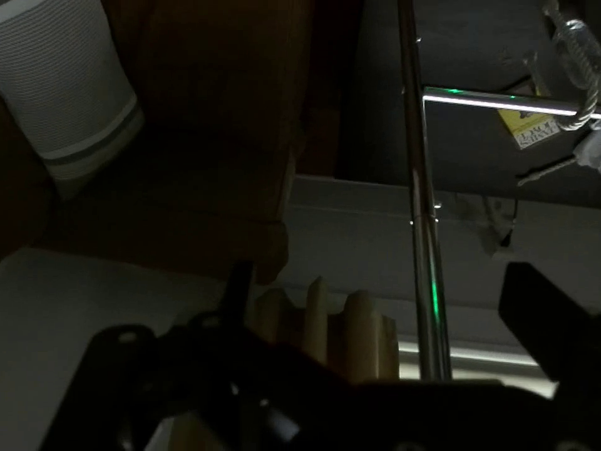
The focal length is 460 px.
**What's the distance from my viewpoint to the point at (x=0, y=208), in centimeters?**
103.7 centimeters

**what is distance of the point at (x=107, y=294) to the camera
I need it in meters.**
1.511 meters

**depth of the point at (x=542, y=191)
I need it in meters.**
1.272 meters

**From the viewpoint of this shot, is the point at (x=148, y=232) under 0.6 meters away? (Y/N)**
N

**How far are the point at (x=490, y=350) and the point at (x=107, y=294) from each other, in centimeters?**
121.2 centimeters

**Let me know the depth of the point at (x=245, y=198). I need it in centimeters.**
117.3 centimeters

